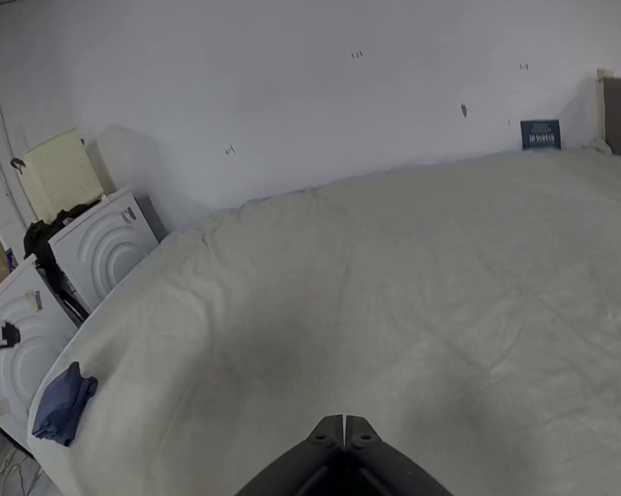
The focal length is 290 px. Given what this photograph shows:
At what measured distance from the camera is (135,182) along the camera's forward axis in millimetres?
1511

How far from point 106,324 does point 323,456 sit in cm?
91.1

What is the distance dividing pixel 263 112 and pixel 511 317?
1169 mm

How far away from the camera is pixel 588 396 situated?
16.1 centimetres

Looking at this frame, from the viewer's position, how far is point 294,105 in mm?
1092

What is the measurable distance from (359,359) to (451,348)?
0.111 metres

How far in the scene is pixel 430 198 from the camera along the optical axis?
0.671 m

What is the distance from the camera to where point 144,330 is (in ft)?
1.914

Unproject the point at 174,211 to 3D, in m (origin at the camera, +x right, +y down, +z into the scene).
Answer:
(-0.773, -0.227, 1.534)

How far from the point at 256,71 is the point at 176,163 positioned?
2.038ft

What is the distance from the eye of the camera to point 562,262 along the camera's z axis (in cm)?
32.0

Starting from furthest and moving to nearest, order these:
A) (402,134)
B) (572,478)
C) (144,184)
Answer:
(144,184), (402,134), (572,478)

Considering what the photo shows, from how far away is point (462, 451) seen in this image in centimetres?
18.6

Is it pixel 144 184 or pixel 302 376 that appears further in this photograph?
pixel 144 184

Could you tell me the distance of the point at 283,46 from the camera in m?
0.976

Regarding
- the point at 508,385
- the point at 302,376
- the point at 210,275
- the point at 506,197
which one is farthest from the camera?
the point at 210,275

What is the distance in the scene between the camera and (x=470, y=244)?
445 mm

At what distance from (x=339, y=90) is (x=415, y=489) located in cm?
118.1

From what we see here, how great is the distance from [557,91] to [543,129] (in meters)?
0.177

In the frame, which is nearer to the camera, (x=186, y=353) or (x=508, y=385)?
(x=508, y=385)

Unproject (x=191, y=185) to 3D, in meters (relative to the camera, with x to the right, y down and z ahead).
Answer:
(-0.619, -0.336, 1.418)

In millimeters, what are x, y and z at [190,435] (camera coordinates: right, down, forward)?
(-167, 234, 301)

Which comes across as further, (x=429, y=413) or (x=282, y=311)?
(x=282, y=311)
